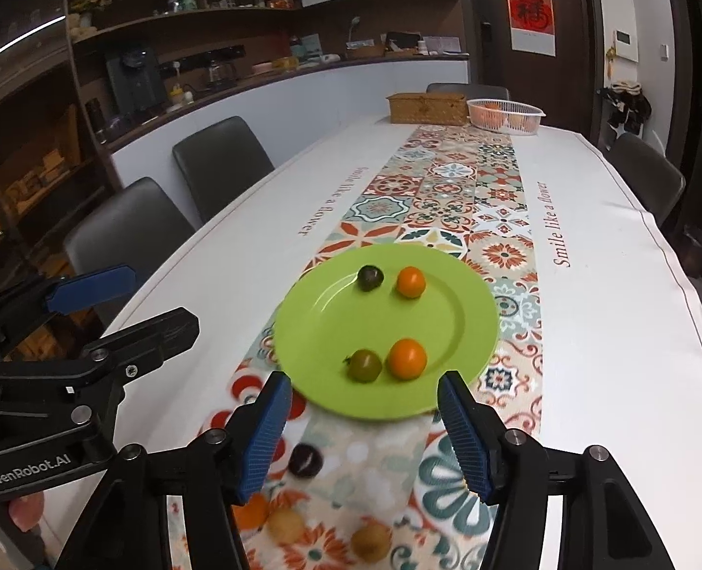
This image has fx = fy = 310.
[INFO] pixel [194, 164] camera depth: 92.9 centimeters
[INFO] depth of the green plate located at [330, 320]: 31.6 centimeters
[INFO] real distance pixel [348, 485] to the green plate located at [330, 320]: 16.7 centimeters
[INFO] foreground pick, pixel [426, 161] vs pixel [274, 505]: Pixel [274, 505]
[INFO] pixel [380, 371] distance to camera: 24.7 centimeters
[INFO] distance from pixel [194, 164] to pixel [274, 505]: 107.5 centimeters
[INFO] pixel [348, 485] depth estimate: 19.3 centimeters
